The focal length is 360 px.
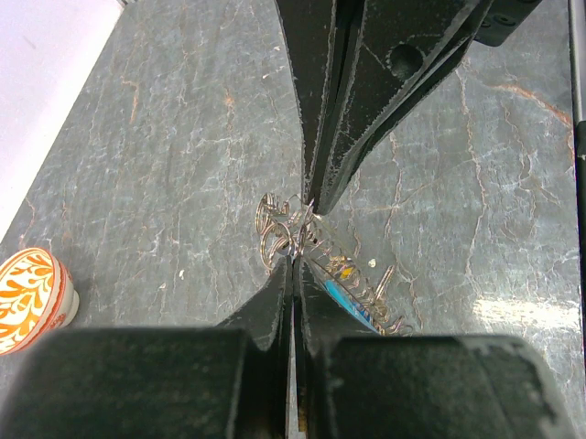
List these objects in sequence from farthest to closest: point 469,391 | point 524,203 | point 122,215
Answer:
point 122,215 → point 524,203 → point 469,391

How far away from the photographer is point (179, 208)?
0.421m

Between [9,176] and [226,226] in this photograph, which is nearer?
[226,226]

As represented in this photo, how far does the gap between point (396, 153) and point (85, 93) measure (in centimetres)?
55.0

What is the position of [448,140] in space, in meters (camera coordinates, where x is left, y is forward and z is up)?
(-0.140, 0.333, 0.075)

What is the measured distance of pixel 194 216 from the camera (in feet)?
1.337

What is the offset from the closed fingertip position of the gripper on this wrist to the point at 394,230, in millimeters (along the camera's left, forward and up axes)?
(-86, 168, 10)

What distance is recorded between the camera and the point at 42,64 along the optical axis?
59.3cm

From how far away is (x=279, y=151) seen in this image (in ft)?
1.314

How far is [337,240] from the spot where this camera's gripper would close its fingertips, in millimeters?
184

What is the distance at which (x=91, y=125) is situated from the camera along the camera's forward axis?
22.17 inches

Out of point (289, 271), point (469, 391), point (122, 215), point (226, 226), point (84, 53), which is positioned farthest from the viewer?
point (84, 53)

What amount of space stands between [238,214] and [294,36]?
30.5 cm

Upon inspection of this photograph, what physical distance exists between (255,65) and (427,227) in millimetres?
318

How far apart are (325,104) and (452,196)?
242 mm

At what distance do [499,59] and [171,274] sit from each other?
399 millimetres

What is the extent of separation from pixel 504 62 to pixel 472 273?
0.214m

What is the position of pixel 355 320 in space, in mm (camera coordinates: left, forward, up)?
(-14, 85, -24)

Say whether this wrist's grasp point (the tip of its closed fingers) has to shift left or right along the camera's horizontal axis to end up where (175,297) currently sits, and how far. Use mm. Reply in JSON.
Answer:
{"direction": "left", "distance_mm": 126}

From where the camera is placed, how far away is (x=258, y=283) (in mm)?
344

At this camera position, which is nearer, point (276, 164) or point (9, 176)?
point (276, 164)

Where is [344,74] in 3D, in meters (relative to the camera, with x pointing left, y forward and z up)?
(-0.012, 0.093, 0.038)

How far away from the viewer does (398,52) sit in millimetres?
78

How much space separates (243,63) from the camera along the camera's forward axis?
486 millimetres

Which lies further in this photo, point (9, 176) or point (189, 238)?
point (9, 176)

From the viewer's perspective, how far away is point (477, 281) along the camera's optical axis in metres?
0.277

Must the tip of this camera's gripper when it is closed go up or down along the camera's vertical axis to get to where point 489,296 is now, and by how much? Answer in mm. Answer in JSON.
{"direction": "down", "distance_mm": 39}
